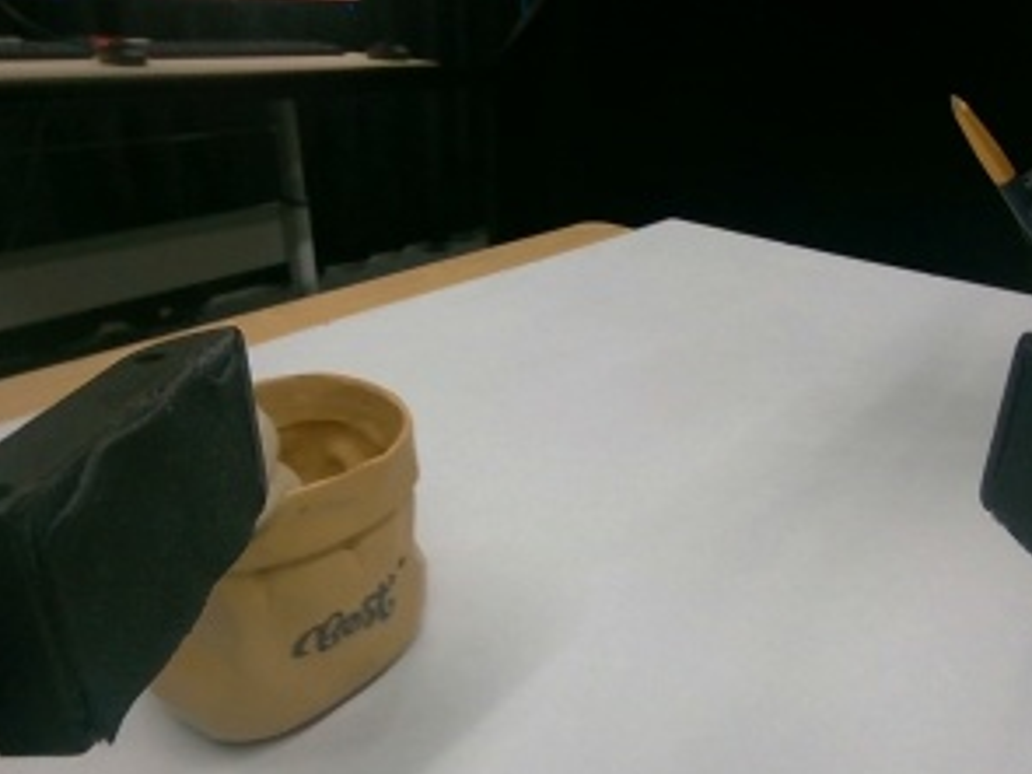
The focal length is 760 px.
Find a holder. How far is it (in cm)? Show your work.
Location: (306, 565)
Edge pixels: (258, 740), (379, 386)
Span in pixels = √((379 − 258)² + (740 − 386)²) = 374 px
True span ≈ 10.5 cm
Distance from the camera = focal length × true span / span in pixels = 760 × 10.5 / 374 = 21.3 cm
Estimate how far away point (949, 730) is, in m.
0.223
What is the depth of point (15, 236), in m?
1.694
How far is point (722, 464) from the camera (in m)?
0.356
